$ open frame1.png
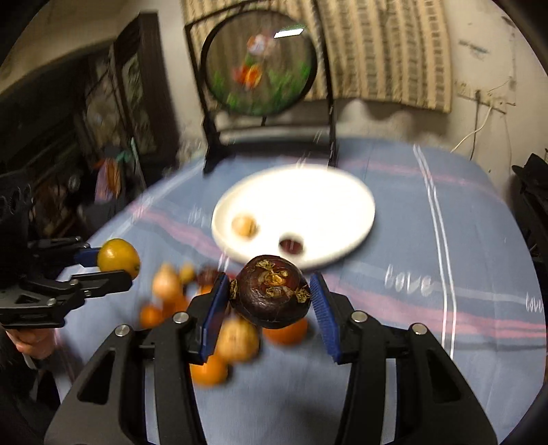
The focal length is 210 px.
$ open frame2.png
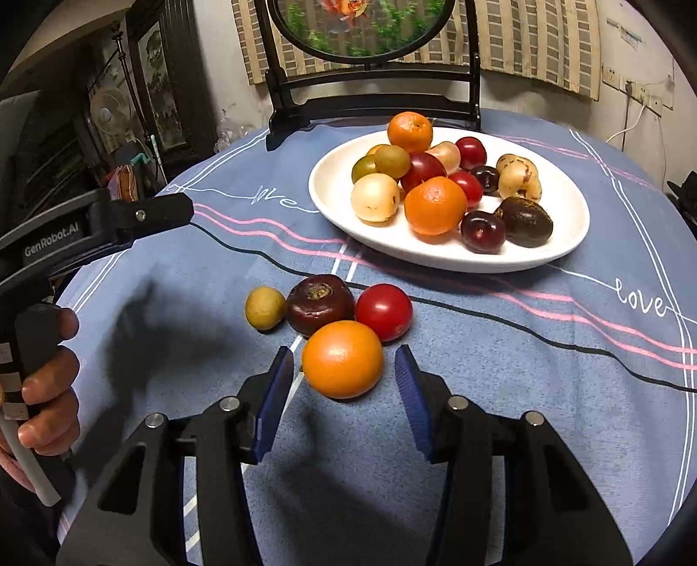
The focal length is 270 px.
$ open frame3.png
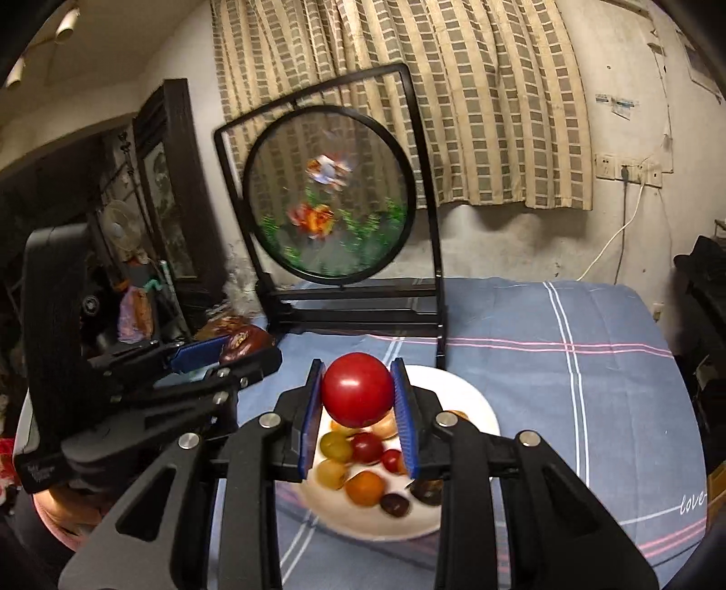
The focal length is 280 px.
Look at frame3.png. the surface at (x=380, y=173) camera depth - 0.365 m
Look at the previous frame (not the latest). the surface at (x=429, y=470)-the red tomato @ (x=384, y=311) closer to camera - the surface at (x=429, y=470)
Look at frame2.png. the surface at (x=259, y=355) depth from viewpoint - 0.151 m
